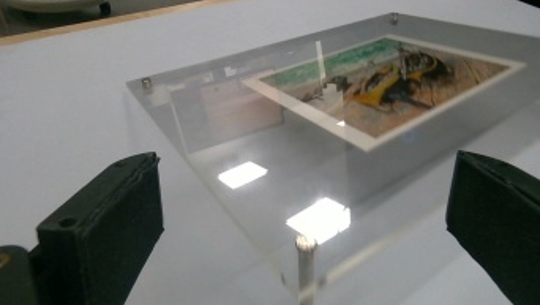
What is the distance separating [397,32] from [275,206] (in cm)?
24.6

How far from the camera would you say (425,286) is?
0.186 metres

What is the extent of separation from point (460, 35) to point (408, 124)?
0.192 m

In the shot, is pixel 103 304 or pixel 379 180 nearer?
pixel 103 304

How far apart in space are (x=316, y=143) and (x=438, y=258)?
4.36 inches

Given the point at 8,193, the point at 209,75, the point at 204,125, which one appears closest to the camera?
the point at 8,193

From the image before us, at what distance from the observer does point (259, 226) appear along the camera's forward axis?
0.205 m

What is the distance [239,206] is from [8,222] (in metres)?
0.134

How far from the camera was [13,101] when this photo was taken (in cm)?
27.0

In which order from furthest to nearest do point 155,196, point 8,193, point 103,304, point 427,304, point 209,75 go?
point 209,75, point 8,193, point 427,304, point 155,196, point 103,304

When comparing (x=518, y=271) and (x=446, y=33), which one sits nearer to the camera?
(x=518, y=271)

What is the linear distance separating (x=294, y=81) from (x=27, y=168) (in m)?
0.196

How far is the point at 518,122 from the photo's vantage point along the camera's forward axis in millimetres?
295

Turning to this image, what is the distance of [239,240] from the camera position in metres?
0.198

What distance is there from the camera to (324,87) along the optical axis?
250mm

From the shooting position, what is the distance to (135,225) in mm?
76

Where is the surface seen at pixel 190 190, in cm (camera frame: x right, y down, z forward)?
(-5.2, 2.4, 22.1)

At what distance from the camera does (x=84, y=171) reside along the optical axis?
226mm

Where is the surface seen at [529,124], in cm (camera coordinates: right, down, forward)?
(22.4, -2.5, 29.5)

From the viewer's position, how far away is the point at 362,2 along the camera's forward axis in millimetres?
464

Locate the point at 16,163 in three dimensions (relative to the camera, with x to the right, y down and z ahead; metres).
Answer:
(-0.170, 0.007, 0.226)

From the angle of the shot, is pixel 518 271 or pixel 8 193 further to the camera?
pixel 8 193

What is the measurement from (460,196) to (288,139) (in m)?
0.177
